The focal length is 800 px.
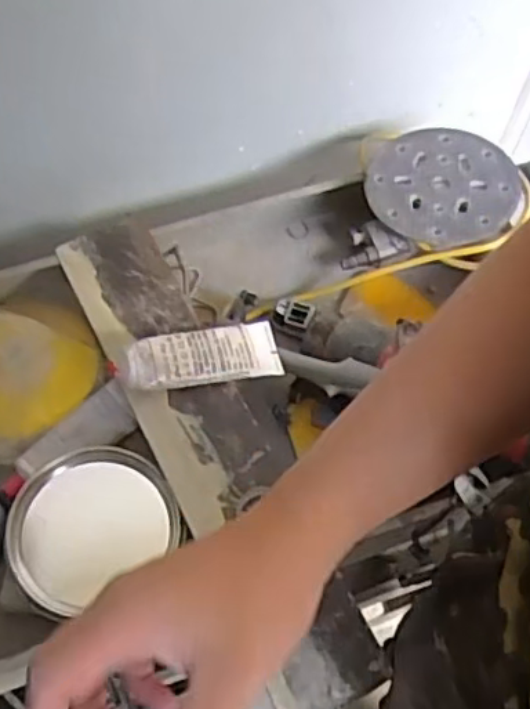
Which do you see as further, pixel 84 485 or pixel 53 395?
pixel 53 395

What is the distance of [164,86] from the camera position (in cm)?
75.7

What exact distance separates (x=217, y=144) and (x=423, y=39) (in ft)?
0.752

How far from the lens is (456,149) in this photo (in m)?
0.787

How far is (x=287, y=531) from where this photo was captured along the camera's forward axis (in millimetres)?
347

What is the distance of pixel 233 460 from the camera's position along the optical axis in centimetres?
65.7

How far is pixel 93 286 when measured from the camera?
0.729 m

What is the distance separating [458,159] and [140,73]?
0.318 m

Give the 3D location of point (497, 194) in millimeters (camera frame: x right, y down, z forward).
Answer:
(219, -151, 754)

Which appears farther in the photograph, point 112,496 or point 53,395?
point 53,395

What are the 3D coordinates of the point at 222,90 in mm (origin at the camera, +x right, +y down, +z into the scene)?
(-42, -261, 787)

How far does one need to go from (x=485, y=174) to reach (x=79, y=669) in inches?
23.87

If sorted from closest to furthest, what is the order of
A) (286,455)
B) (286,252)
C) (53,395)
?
(286,455)
(53,395)
(286,252)

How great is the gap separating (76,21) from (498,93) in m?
0.457

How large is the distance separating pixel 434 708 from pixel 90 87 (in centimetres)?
60.7

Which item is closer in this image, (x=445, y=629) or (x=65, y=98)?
(x=445, y=629)

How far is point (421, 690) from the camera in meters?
0.575

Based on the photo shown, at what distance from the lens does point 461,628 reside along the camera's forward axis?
0.495m

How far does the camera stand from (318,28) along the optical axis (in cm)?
74.7

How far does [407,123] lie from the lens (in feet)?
2.851

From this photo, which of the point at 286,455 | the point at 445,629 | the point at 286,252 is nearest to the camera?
the point at 445,629

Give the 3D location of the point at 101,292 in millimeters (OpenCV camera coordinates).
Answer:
(-150, -57, 727)
